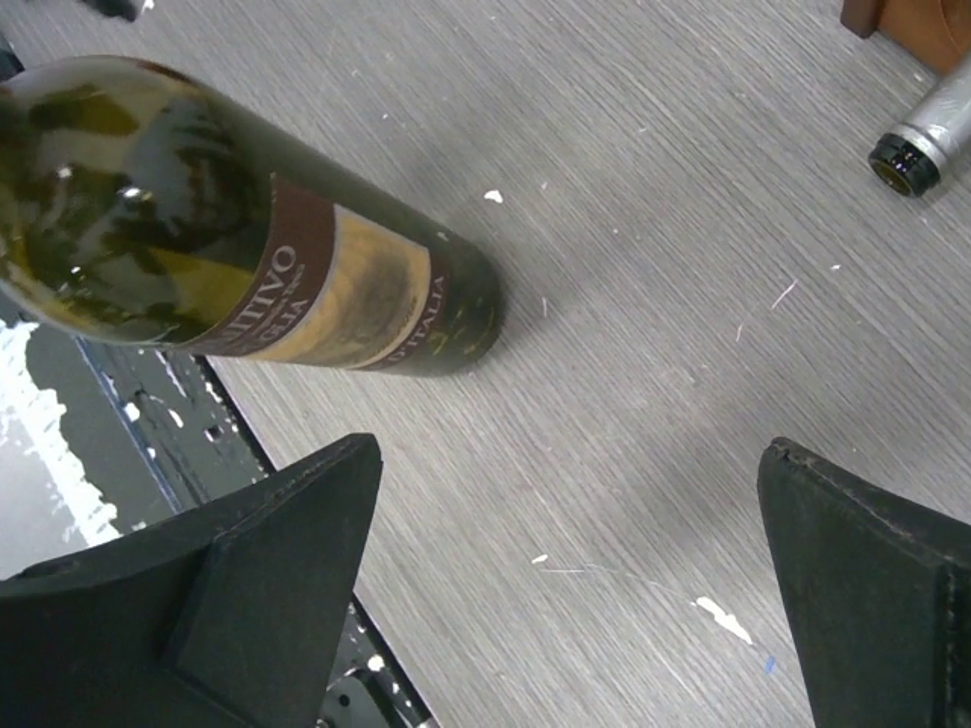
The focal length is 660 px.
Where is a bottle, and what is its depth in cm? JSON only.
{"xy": [179, 234], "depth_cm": 15.2}
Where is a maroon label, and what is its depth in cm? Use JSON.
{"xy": [292, 273], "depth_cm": 18.1}
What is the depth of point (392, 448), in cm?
34.6
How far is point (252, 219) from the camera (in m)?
0.165
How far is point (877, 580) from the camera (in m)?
0.091
